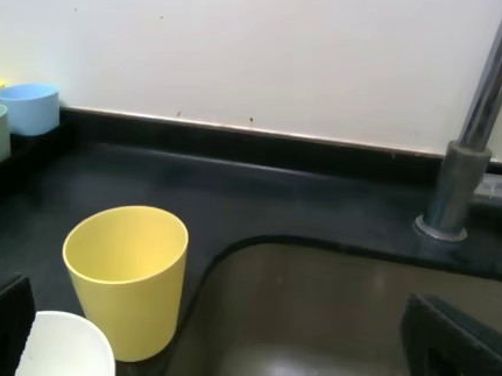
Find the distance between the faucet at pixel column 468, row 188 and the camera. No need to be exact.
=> That's 35 centimeters.
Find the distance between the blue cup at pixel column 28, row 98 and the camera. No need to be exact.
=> That's 48 centimeters.
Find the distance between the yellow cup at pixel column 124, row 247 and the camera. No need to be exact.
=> That's 28 centimeters.
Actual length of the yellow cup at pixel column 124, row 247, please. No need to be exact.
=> around 10 centimeters
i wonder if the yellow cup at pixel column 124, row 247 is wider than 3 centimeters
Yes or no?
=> yes
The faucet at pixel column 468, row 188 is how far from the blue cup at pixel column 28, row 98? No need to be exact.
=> About 50 centimeters.
